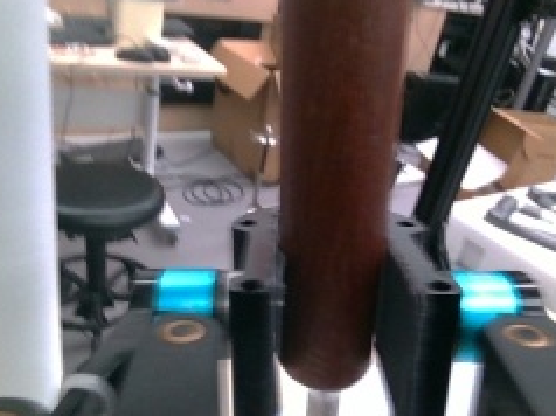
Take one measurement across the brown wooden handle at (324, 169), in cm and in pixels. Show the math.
Physical size ≈ 1.8 cm
Edges: (283, 169), (391, 169)
Size in pixels = 391 - 283 = 108 px
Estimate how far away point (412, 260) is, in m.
0.086
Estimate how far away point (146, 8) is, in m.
1.532
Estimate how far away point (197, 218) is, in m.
2.028
